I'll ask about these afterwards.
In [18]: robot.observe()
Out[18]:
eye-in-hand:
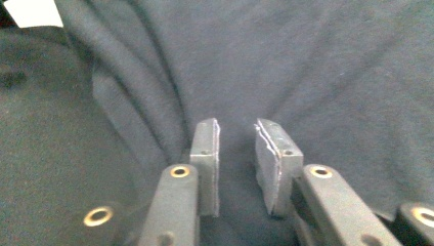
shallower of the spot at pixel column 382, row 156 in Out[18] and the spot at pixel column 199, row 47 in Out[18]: the spot at pixel column 382, row 156 in Out[18]
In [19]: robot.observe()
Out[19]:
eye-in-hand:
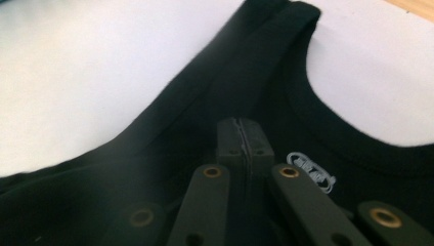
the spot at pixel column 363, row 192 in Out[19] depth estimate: 3 inches
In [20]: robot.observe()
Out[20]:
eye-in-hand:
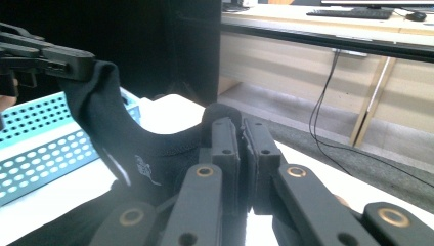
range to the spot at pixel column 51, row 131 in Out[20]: 21 inches
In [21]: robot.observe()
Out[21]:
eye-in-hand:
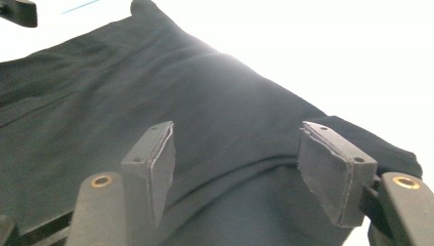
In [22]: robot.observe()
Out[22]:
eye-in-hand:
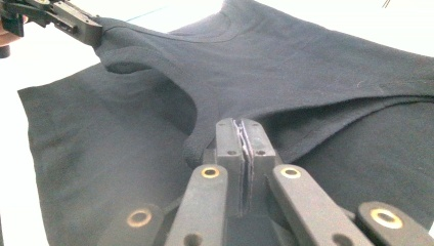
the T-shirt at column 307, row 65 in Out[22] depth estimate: 10 inches
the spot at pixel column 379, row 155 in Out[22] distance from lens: 7 inches
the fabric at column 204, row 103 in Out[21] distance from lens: 8 inches
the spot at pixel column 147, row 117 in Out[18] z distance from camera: 6 inches
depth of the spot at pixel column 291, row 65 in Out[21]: 9 inches
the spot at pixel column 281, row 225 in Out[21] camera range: 5 inches
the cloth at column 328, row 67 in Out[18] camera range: 6 inches
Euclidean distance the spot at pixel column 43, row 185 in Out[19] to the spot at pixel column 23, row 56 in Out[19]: 5 inches
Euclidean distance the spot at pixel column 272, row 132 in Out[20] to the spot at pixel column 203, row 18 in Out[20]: 35 inches
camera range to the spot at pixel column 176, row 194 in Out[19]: 3 inches
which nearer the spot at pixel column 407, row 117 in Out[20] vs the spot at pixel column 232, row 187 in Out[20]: the spot at pixel column 232, row 187 in Out[20]
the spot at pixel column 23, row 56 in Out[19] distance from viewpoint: 6 inches
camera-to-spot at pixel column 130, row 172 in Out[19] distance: 4 inches
